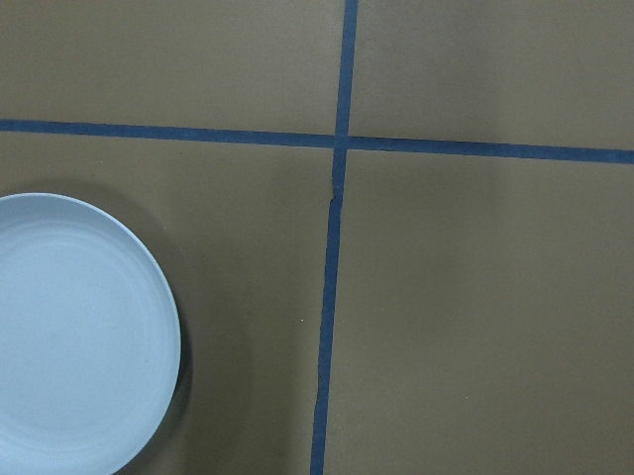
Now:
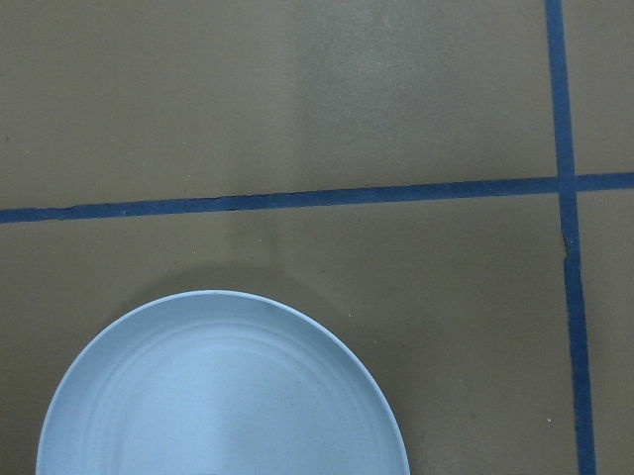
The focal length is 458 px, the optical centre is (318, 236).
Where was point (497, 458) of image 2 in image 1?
[262, 346]
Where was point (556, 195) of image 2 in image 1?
[332, 150]
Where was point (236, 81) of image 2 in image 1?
[95, 27]
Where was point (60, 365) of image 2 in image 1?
out of view
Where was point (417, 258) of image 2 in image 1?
[221, 188]
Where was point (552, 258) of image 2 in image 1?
[322, 199]
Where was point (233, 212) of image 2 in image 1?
[82, 136]
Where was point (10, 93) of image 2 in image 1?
out of view
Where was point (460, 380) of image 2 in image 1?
[242, 285]
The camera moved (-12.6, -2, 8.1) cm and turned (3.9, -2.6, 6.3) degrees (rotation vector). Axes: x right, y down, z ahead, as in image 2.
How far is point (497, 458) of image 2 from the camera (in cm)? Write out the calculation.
Same point in image 1: (262, 346)
Lens distortion: small
Without the rotation = (262, 346) rotated by (-3.9, 2.6, -6.3) degrees = (296, 383)
Parallax in x = 296 − 497 = -201 px
Pixels from centre = 296 − 318 = -22 px
Depth = (focal length × move right − pixels from centre × move ahead) ÷ parallax = (458 × (-12.6) − (-22) × 8.1) ÷ (-201) = (-5770.8 − (-178.2)) ÷ (-201) = -5592.6 ÷ (-201) = 27.8 cm
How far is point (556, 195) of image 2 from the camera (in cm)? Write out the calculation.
Same point in image 1: (332, 150)
Lens distortion: small
Without the rotation = (332, 150) rotated by (-3.9, 2.6, -6.3) degrees = (345, 180)
Parallax in x = 345 − 556 = -211 px
Pixels from centre = 345 − 318 = 27 px
Depth = (focal length × move right − pixels from centre × move ahead) ÷ parallax = (458 × (-12.6) − 27 × 8.1) ÷ (-211) = (-5770.8 − 218.7) ÷ (-211) = -5989.5 ÷ (-211) = 28.4 cm
